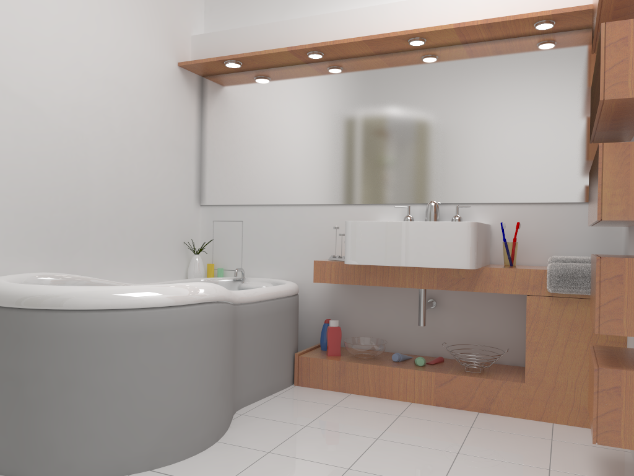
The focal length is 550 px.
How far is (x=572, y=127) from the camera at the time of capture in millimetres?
2828

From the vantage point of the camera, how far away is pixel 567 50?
2840mm

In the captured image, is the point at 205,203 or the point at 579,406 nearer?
the point at 579,406

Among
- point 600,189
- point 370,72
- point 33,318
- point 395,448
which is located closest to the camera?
point 600,189

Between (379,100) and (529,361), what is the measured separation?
1676mm

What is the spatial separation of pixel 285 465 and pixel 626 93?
1.71 m

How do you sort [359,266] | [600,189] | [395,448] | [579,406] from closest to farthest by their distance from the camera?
[600,189] → [395,448] → [579,406] → [359,266]

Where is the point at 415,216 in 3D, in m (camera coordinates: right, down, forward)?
(0.57, -0.12, 3.18)

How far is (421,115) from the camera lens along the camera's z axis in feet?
10.3

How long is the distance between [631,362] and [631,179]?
0.61 m

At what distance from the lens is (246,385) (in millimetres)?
2702

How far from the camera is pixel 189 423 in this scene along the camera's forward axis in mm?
2068

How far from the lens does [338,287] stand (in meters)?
3.37

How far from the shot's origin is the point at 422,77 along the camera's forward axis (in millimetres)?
3153

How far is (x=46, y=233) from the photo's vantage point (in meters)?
2.68

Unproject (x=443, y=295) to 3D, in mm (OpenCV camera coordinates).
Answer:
(716, 328, 3107)

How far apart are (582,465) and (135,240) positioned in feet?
8.26

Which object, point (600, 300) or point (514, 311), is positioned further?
point (514, 311)

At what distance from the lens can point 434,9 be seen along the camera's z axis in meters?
3.00

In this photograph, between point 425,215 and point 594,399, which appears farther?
point 425,215

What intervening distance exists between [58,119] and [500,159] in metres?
2.30

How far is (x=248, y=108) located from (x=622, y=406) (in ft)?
9.04

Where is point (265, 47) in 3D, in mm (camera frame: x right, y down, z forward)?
(-319, -1191, 3433)
